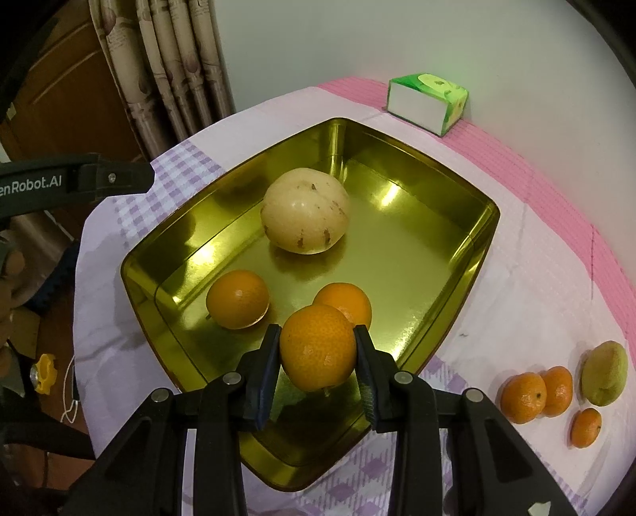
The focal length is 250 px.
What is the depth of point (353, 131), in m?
0.249
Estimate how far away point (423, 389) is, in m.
0.067
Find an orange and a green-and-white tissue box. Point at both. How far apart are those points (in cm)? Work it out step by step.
Orange: pixel (317, 335), depth ≈ 9.7 cm
Green-and-white tissue box: pixel (429, 101), depth ≈ 28.3 cm
Gap across the image ≈ 33.4 cm
Depth gap = 28.3 − 9.7 = 18.6 cm
Distance = √(gap across the image² + depth gap²) = √(33.4² + 18.6²) = 38.2 cm
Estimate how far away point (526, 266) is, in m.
0.206
